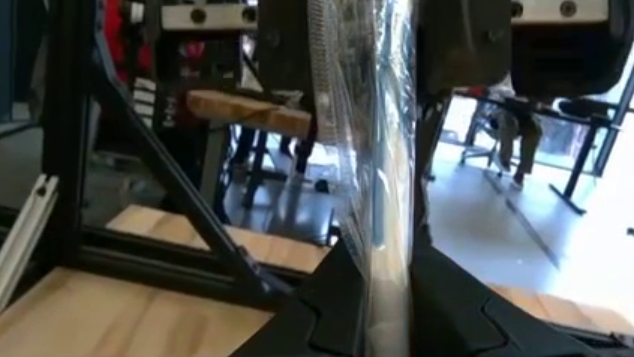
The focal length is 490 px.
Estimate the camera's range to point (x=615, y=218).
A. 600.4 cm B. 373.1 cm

B

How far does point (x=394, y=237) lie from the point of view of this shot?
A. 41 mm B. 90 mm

B

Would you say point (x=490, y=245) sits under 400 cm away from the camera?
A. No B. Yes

B

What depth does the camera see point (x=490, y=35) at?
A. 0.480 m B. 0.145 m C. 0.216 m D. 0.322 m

B

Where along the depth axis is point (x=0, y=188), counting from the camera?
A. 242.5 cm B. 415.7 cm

A

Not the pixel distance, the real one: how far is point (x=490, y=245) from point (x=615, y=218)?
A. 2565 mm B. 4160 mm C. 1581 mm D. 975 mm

C

